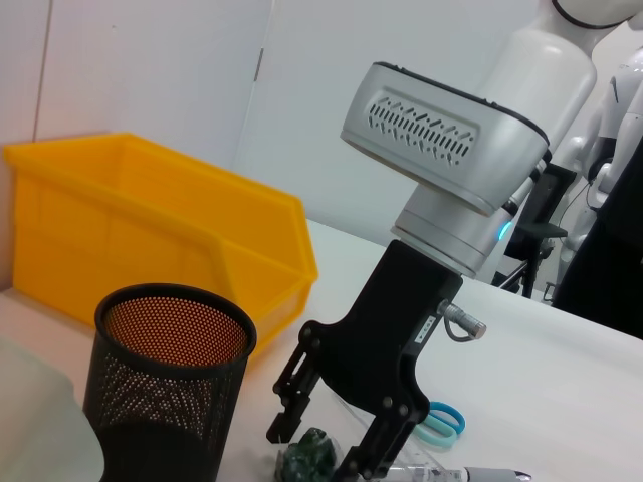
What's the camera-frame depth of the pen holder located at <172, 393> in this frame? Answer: I'd estimate 290 mm.
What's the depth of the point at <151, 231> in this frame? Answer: I'd estimate 418 mm.
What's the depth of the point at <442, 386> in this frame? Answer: I'd estimate 534 mm.
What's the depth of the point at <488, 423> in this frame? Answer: I'd estimate 500 mm.
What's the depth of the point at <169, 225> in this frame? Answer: I'd estimate 410 mm.
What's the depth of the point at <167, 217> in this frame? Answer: I'd estimate 409 mm.
